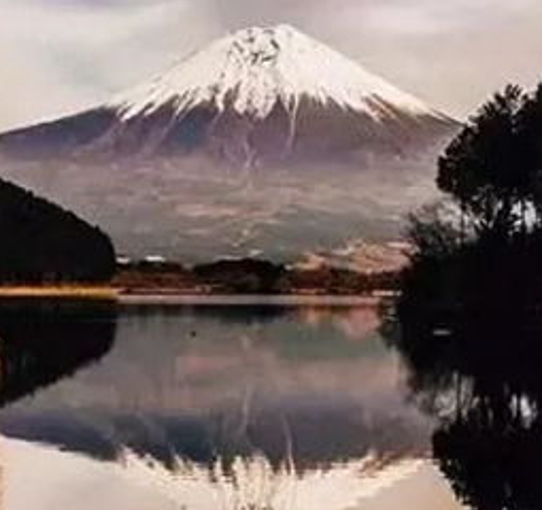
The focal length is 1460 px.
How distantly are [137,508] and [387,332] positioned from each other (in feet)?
154

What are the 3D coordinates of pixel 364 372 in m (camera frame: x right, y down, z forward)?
(2.46, 3.11, 38.43)

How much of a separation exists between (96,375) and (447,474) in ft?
58.2

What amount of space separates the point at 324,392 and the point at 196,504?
15984 millimetres

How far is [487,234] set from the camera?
232 ft

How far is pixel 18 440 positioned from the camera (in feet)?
70.8

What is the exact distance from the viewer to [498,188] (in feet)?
239

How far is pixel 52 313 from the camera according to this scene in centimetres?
7703

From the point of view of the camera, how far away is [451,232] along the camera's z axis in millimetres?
77603

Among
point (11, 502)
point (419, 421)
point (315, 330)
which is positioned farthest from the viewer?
point (315, 330)

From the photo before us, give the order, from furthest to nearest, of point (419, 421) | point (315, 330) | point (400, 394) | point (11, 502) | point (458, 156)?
point (458, 156), point (315, 330), point (400, 394), point (419, 421), point (11, 502)

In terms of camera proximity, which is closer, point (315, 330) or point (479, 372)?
point (479, 372)

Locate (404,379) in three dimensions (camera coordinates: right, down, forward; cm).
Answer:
(333, 309, 3628)

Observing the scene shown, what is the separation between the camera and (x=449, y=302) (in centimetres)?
7269

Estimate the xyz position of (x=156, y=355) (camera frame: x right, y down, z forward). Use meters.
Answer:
(-3.44, 3.03, 43.71)

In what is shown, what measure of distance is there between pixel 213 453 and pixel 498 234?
50.7 m

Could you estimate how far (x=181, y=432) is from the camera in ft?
79.9

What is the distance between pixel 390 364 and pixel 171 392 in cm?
1148

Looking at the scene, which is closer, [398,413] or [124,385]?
[398,413]

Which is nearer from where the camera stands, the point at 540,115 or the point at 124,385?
the point at 124,385

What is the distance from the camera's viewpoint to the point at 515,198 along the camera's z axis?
72.9 meters

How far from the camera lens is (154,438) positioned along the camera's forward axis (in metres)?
23.4

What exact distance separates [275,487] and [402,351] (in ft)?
101
